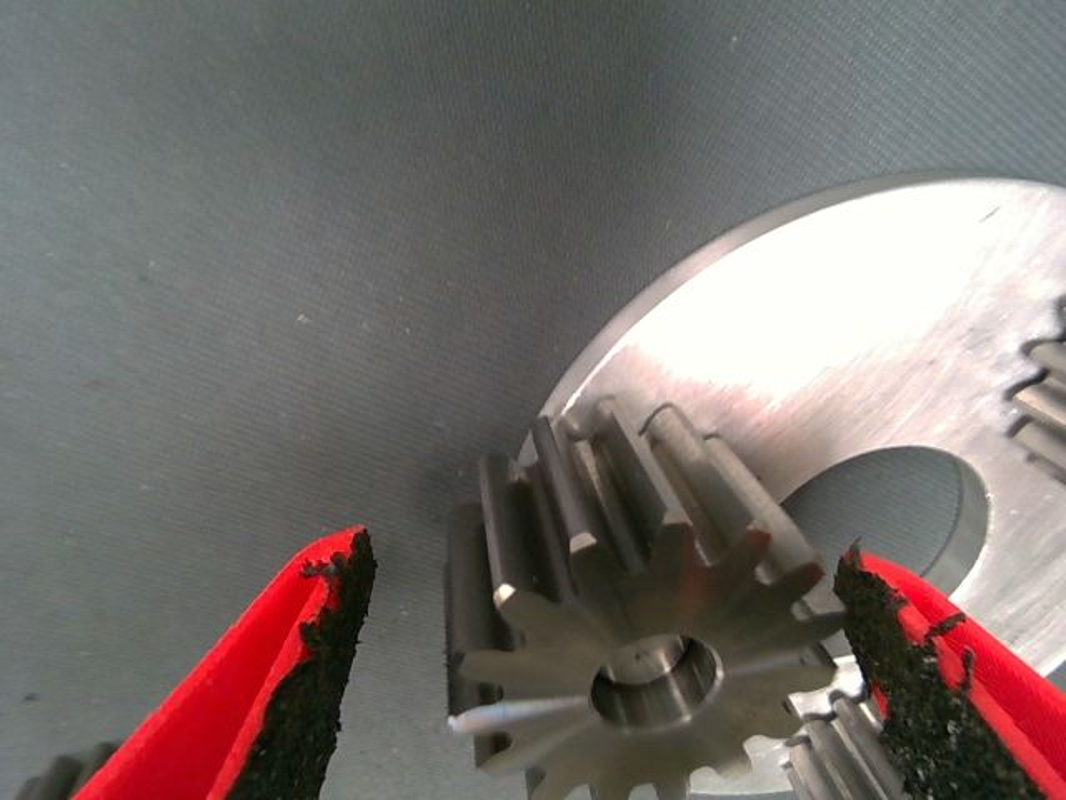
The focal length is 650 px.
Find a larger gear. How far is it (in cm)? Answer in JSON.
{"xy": [638, 624], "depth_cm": 7.6}
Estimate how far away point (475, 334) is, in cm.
9.8
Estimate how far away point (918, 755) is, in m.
0.073
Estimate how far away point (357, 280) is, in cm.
9.1
